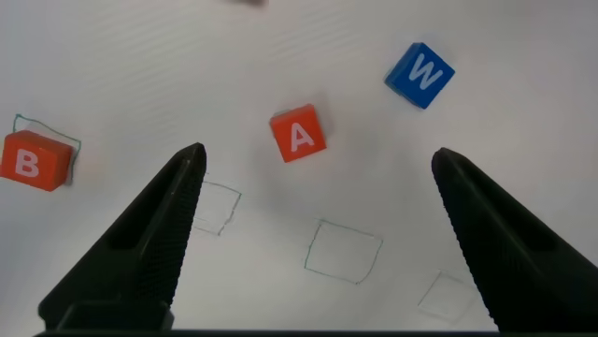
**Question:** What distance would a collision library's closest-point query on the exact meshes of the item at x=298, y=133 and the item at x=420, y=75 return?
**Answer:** 0.048 metres

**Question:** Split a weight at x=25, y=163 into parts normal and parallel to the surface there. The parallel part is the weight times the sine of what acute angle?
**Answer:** 1 degree

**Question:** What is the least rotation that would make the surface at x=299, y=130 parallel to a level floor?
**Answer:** 1 degree

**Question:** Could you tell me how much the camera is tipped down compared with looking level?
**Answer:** 68 degrees

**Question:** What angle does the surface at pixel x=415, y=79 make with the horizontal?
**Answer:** 5 degrees

